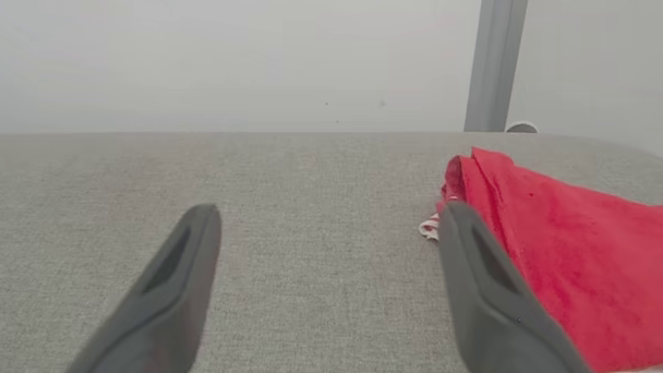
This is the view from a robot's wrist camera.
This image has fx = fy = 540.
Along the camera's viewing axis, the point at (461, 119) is 669 mm out.
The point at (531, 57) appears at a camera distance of 651 mm.
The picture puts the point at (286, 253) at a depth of 325 mm.
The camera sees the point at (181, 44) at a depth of 594 mm.
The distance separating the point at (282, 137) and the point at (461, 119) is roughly 298 mm.
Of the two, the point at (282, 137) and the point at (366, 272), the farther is the point at (282, 137).
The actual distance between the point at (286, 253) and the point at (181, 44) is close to 367 mm.
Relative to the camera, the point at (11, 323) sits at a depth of 276 mm.
